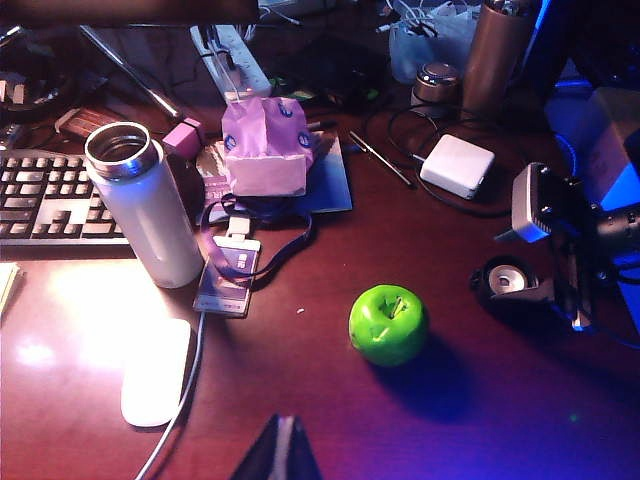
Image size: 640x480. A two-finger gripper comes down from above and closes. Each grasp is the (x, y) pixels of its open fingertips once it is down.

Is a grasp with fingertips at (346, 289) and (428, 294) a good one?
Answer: No

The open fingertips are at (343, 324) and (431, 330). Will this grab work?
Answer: Yes

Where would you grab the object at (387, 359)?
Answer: [[345, 315], [431, 340]]

